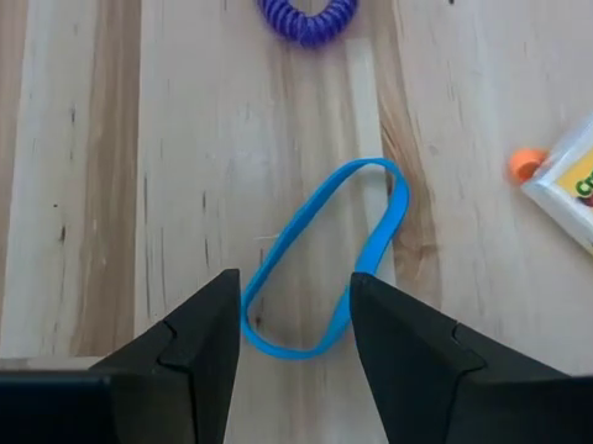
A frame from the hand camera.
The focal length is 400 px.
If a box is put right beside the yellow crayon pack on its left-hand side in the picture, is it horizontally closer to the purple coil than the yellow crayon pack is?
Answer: yes
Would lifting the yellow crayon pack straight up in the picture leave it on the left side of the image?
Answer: no
